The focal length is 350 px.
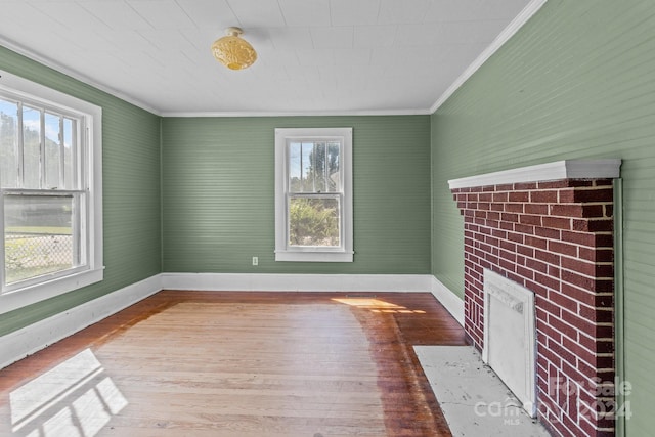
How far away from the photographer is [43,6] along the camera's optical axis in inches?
90.4

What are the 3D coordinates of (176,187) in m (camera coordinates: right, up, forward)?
(-2.23, 0.45, 5.13)

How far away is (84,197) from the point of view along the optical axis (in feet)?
12.2

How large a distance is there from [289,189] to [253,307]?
5.72 feet

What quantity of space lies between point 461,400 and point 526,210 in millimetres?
1323

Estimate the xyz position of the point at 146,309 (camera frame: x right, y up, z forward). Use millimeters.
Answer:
(-2196, -1107, 4230)

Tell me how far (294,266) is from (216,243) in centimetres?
120

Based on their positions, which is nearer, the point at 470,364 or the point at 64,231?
the point at 470,364

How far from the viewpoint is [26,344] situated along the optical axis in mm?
3000

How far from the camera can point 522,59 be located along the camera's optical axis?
247cm

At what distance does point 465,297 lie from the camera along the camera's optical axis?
10.9 ft

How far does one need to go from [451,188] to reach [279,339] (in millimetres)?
2167

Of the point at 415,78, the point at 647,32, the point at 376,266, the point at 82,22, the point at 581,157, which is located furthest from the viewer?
the point at 376,266

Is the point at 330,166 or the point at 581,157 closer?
the point at 581,157

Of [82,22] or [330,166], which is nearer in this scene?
[82,22]

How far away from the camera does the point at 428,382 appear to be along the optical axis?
2.55m

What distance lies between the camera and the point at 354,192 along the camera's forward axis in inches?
197

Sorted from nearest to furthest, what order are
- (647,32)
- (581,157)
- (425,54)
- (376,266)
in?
(647,32)
(581,157)
(425,54)
(376,266)

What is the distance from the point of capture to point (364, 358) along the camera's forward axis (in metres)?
2.93

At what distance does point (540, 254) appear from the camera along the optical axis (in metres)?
2.06

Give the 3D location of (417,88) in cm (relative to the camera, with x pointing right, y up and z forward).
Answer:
(103, 149, 398)

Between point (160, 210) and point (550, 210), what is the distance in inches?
194

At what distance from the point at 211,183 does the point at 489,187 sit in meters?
3.88
